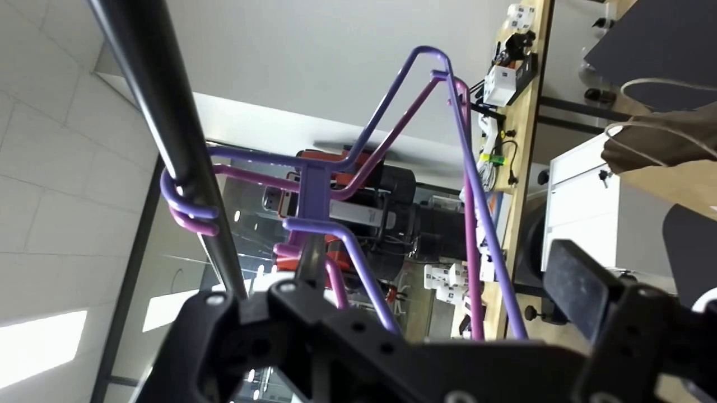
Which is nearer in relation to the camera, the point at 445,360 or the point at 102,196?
the point at 445,360

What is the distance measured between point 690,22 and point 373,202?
70.28 inches

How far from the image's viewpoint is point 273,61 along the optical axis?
2.129 m

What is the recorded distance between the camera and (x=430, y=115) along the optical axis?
2.132 m

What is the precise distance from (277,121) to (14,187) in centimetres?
119.9

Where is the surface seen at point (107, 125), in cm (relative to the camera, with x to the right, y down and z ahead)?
(-139.7, -43.2, 227.5)

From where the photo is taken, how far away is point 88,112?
2088 millimetres

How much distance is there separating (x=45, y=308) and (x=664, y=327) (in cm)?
257.0

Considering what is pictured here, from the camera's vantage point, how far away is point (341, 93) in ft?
6.973

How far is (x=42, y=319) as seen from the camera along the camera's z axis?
1938 mm

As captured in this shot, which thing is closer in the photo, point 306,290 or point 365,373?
point 365,373

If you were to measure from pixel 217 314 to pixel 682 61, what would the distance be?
928 millimetres

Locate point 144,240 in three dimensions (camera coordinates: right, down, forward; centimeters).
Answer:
(-152.4, 26.0, 289.8)

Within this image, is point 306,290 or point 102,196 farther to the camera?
point 102,196

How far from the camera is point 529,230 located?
2.196 m

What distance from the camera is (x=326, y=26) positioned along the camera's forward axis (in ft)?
7.031

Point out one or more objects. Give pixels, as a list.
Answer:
- black bar (171,112)

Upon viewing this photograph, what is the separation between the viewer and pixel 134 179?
2.690 metres
